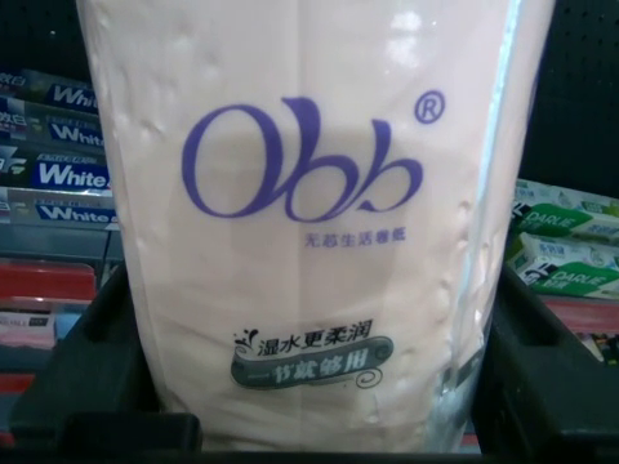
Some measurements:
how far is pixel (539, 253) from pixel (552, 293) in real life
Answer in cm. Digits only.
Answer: 6.8
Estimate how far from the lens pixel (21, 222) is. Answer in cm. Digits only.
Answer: 35.6
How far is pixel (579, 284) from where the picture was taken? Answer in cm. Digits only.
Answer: 47.2
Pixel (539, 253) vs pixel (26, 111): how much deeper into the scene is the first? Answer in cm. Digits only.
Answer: 6.6
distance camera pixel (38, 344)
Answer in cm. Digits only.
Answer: 65.5
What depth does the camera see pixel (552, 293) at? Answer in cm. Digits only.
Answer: 48.1
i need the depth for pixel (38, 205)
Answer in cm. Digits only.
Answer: 34.1
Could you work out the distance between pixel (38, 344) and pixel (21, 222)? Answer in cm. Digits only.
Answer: 40.1
